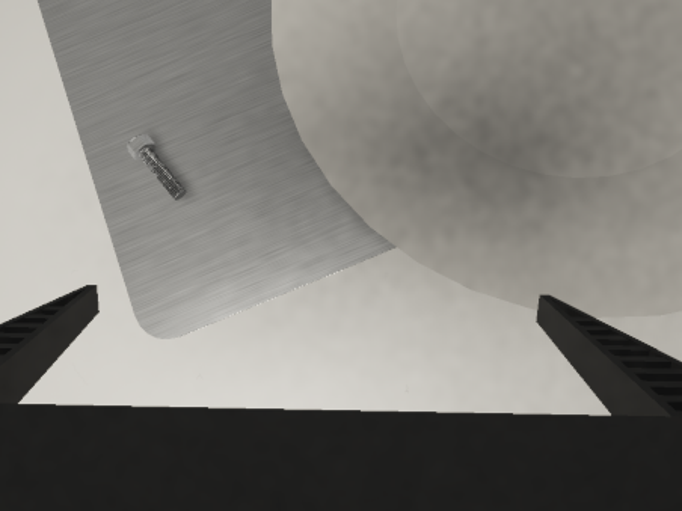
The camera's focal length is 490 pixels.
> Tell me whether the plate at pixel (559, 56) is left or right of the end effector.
right
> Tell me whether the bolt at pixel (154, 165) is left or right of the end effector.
left
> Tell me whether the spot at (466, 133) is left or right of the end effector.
right
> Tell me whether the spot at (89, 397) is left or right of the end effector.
left
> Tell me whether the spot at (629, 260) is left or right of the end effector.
right
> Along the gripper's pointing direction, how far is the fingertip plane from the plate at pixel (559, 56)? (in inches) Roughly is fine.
approx. 4 in
